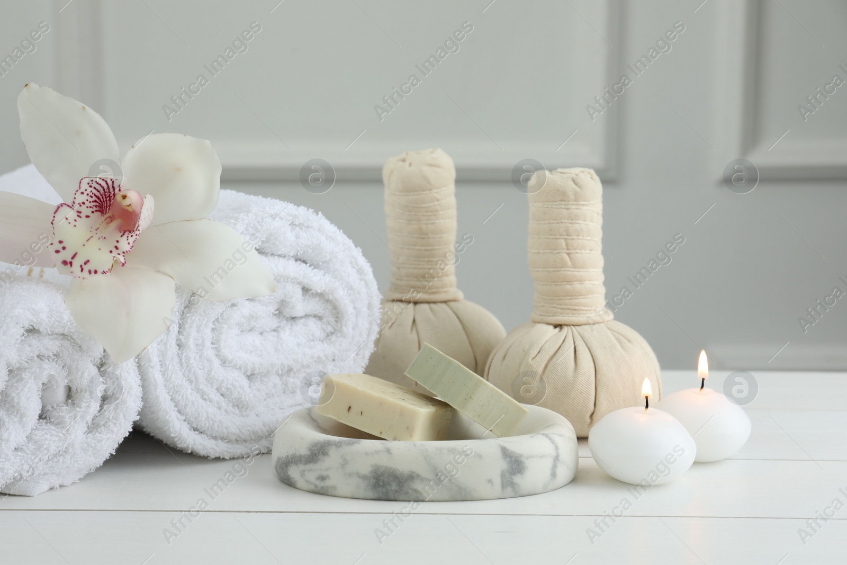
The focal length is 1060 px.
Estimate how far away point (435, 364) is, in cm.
46.1
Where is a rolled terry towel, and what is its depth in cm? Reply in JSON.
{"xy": [259, 335], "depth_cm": 49.6}
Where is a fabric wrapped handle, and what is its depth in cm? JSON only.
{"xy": [567, 248], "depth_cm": 54.6}
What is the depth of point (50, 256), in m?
0.44
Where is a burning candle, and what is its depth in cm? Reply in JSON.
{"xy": [709, 418], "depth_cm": 48.6}
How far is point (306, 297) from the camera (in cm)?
50.8
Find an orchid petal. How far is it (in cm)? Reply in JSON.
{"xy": [204, 260], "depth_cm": 44.9}
